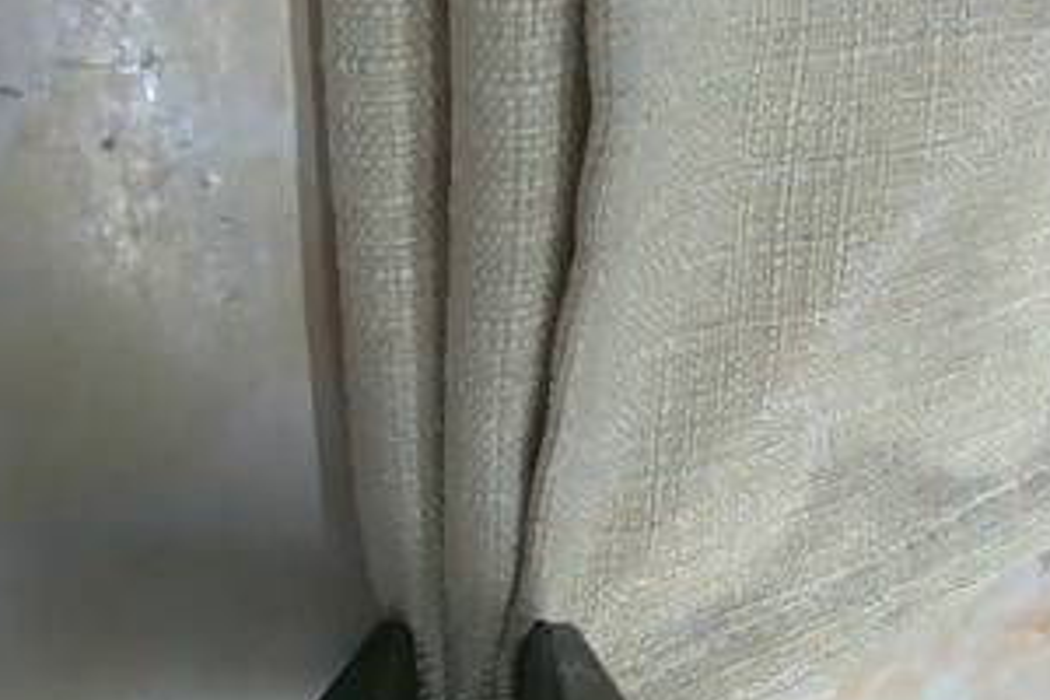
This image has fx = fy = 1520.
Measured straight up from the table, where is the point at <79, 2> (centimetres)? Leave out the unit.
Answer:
0.0
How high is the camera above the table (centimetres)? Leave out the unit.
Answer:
10.4
